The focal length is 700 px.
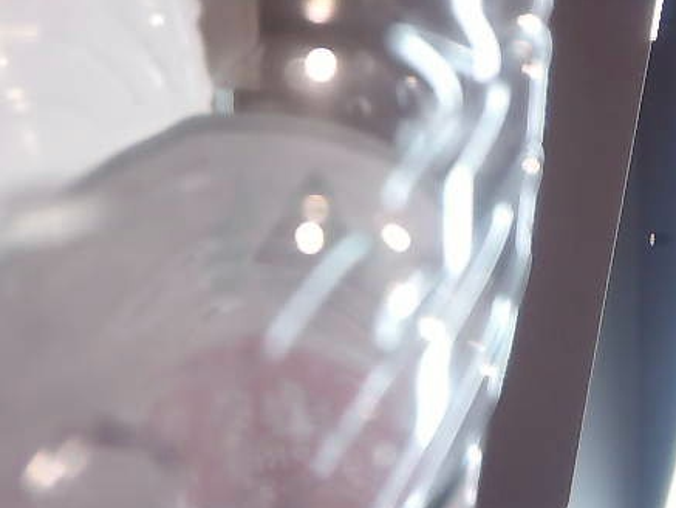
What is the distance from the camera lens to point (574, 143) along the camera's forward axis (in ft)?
1.711

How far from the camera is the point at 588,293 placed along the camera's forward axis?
57.7cm

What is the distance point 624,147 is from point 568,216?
2.49 inches

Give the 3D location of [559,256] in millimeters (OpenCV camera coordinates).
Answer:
(176, 2, 565)

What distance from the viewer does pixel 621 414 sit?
3322 millimetres

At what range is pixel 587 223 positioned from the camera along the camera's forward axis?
1.803 feet

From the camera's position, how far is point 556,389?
62.6 centimetres

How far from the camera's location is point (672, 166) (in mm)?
3594

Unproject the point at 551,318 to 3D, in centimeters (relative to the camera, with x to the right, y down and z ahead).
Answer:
(17.8, 5.4, 59.3)

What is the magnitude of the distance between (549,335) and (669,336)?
3238 millimetres

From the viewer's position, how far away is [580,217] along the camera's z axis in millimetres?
548

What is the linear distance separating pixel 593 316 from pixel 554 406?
10.0cm

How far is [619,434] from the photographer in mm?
3285

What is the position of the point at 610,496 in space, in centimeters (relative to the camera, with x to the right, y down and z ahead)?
(121.5, 108.2, 317.8)

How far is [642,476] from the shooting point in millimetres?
3215
